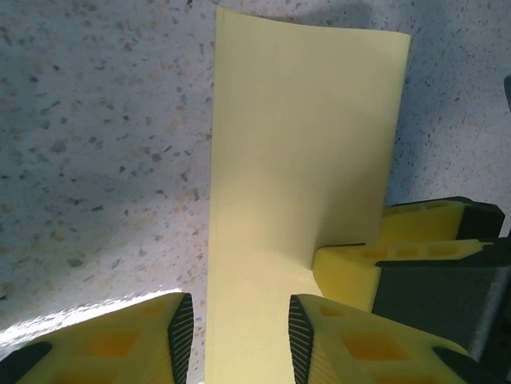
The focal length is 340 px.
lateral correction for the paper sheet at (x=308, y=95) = right
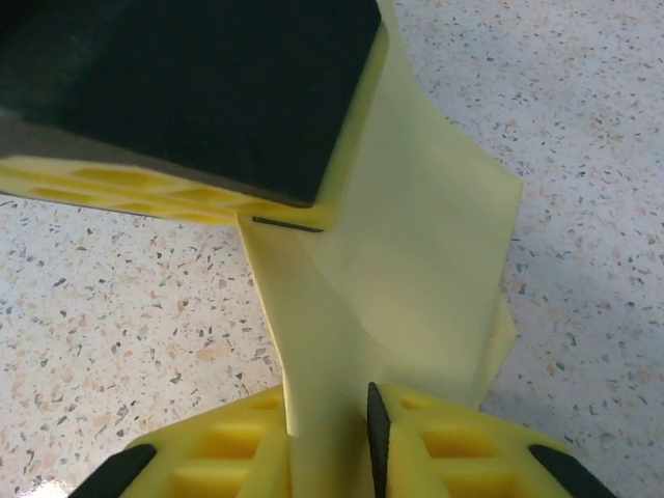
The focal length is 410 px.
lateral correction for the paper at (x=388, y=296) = right
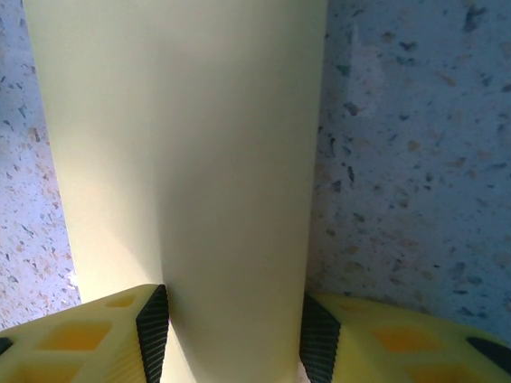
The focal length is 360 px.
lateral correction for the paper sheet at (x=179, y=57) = left
